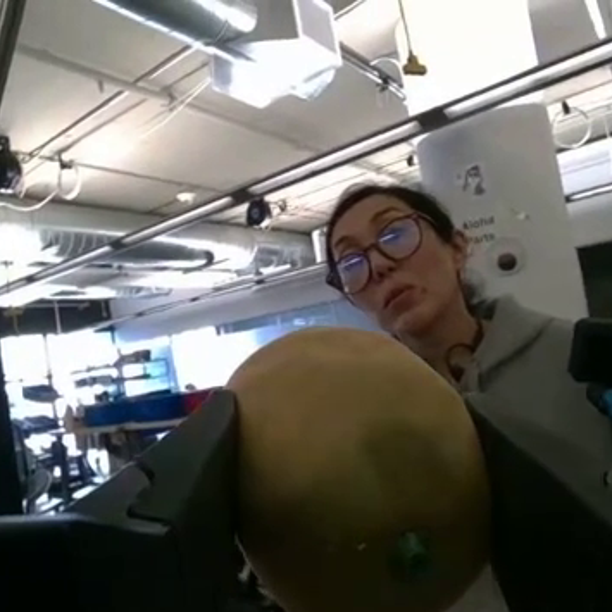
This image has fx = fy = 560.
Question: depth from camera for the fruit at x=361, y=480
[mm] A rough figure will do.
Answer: 84 mm

